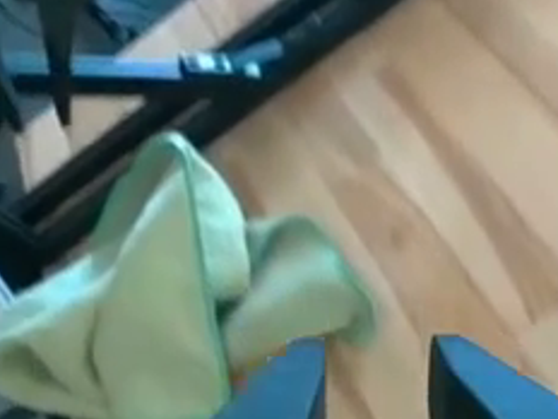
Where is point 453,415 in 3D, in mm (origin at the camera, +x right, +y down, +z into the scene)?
(21, 25, 92)

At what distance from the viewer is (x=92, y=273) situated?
51.1 cm

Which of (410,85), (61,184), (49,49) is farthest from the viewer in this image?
(61,184)

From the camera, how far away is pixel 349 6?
0.596 m

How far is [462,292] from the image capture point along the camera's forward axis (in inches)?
17.24

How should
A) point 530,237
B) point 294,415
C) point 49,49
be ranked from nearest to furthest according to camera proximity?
1. point 294,415
2. point 49,49
3. point 530,237

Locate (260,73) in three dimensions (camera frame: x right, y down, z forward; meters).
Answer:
(-0.013, -0.103, 0.605)

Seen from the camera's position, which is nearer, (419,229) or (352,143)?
(419,229)

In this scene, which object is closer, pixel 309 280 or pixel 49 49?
pixel 49 49

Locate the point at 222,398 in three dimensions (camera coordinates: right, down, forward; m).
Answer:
(-0.033, 0.113, 0.467)

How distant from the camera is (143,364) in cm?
47.0

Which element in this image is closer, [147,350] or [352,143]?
[147,350]

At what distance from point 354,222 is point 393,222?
2.8 centimetres

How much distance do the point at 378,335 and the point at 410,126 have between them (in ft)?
0.500

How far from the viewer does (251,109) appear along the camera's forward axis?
24.41 inches

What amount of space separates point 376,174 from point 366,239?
1.98 inches

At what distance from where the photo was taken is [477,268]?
0.441 meters

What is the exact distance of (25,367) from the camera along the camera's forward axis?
48.1 centimetres

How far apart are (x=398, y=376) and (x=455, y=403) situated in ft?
1.144

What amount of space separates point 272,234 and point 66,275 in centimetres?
14.5

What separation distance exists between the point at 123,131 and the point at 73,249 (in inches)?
4.19

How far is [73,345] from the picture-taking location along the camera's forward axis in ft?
1.541

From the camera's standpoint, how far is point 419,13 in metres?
0.581
